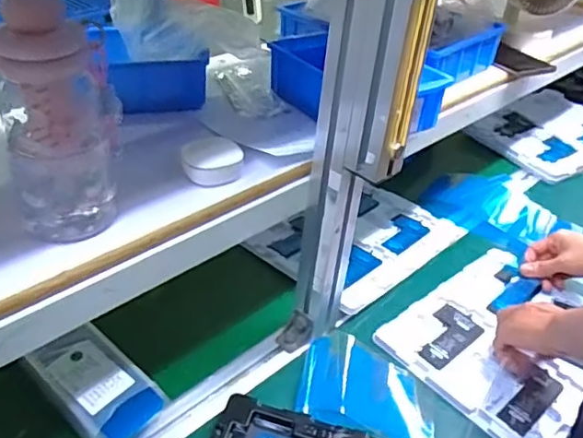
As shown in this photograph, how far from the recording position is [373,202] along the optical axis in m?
0.959

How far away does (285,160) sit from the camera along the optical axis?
1.934 ft

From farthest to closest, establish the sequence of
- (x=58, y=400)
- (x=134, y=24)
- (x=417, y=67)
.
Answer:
(x=134, y=24) → (x=58, y=400) → (x=417, y=67)

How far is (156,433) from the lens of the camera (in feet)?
1.925

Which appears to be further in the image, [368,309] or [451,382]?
[368,309]

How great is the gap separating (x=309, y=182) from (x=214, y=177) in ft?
0.358

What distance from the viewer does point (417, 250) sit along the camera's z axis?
87.4 centimetres

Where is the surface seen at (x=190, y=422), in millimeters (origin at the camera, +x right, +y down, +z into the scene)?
(-106, 212, 609)

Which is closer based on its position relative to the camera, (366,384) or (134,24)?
(366,384)

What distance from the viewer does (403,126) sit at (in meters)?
0.521

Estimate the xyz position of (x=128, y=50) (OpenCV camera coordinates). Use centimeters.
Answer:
(-20.3, -20.9, 70.2)

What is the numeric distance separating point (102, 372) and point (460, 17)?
2.148 feet

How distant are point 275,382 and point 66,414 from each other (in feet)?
0.717

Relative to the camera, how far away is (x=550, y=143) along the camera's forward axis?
117.4cm

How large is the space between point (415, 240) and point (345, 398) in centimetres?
34.3

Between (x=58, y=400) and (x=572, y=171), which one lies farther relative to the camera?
(x=572, y=171)

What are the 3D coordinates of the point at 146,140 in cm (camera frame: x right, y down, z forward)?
(-14.9, -8.1, 58.6)

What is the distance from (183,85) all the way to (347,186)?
232 mm

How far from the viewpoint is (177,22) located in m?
0.706

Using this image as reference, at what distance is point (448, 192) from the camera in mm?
1043

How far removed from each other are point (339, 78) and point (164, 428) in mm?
389

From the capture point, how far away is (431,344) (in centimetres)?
71.9

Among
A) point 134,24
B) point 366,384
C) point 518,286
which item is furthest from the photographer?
point 518,286
